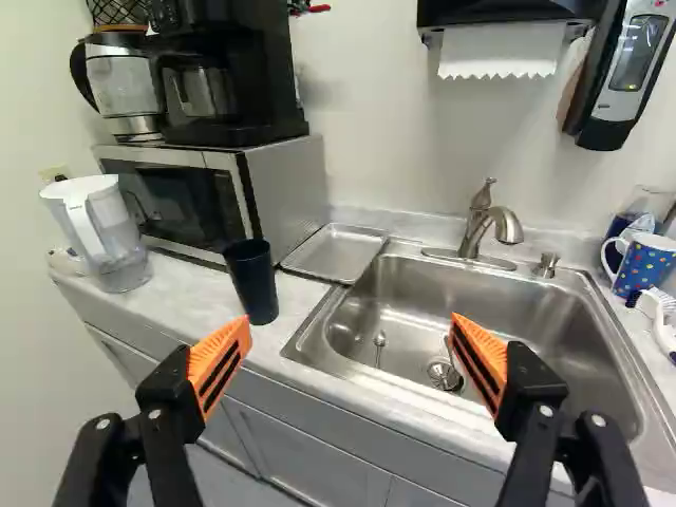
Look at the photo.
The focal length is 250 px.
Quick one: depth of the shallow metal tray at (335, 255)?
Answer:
About 78.0 cm
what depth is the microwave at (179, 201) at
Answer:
About 62.8 cm
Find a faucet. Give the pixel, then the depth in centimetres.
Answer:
(483, 223), 62.2 cm
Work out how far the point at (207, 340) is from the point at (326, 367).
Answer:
About 34.1 cm
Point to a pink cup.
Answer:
Not in the image
